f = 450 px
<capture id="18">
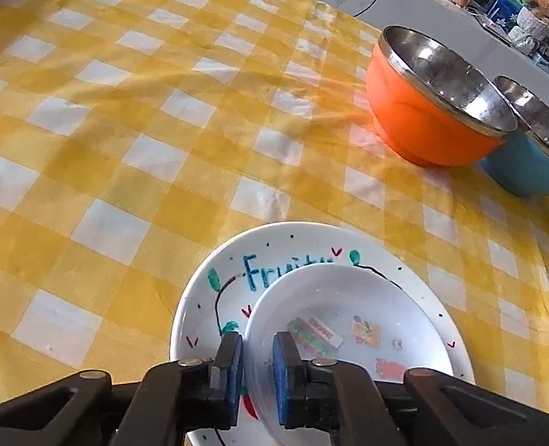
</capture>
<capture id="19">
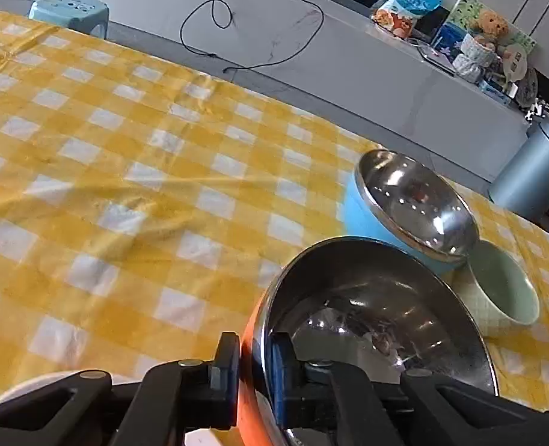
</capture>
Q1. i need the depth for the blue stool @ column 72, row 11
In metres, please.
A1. 1.030 meters

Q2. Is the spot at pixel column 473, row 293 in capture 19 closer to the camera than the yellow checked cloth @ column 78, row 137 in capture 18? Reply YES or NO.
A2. NO

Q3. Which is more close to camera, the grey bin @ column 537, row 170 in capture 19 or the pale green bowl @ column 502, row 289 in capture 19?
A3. the pale green bowl

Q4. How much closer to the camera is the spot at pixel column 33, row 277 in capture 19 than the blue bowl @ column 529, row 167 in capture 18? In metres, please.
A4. 0.081 meters

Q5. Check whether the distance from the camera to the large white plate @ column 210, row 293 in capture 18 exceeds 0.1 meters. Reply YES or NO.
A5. YES

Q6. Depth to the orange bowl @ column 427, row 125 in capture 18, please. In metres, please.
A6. 0.275 meters

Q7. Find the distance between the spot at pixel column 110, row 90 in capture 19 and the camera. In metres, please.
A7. 0.406 meters

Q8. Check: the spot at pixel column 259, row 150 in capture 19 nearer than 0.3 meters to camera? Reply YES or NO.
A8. NO

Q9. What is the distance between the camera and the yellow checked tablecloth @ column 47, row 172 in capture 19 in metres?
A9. 0.303 meters

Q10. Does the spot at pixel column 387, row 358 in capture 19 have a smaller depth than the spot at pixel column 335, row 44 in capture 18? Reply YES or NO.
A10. YES

